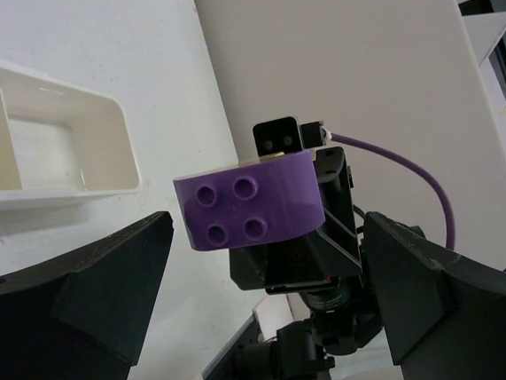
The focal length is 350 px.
Q: From the camera, how far is the purple two-by-four brick? A rough figure will do.
A: Approx. 5 inches
